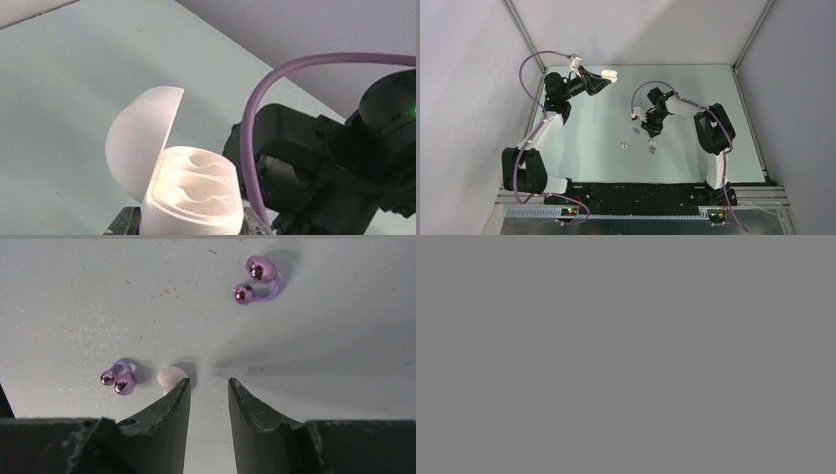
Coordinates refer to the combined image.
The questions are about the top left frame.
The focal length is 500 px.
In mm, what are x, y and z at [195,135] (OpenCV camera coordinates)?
(-16, 26, 670)

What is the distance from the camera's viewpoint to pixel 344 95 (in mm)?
893

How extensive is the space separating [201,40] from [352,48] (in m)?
0.253

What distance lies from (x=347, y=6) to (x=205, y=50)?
0.796 ft

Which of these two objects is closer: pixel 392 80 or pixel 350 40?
pixel 392 80

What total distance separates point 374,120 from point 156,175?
252 mm

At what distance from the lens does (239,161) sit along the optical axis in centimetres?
34.1

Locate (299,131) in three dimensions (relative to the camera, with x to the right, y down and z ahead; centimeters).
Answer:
(6.1, 1.0, 33.5)

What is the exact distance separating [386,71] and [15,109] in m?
0.584

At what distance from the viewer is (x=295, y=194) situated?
1.135ft

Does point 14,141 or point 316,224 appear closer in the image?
point 316,224

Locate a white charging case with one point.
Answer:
[194,220]

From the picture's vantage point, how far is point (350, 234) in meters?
0.360

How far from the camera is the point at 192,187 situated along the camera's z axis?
12.1 centimetres

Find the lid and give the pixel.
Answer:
[140, 137]

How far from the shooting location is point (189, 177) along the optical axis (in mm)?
122

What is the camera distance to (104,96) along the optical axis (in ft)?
2.151

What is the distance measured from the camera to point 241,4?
3.026 feet

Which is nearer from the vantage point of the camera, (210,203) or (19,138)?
(210,203)
